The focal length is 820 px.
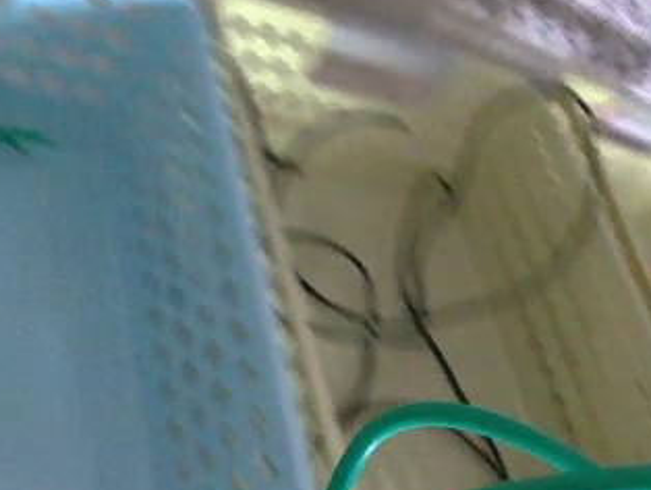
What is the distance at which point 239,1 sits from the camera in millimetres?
338

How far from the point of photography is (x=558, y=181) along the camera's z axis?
431 millimetres

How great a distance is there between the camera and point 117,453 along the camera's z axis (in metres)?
0.283

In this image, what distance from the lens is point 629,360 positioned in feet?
1.271

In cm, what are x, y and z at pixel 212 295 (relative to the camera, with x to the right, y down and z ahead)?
(-3.8, 1.7, 27.5)

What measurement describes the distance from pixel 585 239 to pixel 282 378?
22.9 centimetres

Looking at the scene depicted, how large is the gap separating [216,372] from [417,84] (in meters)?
0.207

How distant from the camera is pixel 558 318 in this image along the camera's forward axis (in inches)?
16.54

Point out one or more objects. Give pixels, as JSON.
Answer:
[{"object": "green cable", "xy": [560, 486]}]

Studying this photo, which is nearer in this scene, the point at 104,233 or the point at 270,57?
the point at 104,233

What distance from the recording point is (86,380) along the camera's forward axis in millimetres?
292

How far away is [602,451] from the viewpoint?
0.392m

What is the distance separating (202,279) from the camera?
0.282 metres

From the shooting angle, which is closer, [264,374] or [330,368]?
[264,374]

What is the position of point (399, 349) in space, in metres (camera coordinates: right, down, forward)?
(0.036, 0.051, 0.397)

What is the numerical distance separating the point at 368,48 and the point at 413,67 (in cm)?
3.0

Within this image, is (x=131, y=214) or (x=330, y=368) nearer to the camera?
(x=131, y=214)

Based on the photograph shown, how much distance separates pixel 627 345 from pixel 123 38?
266 mm
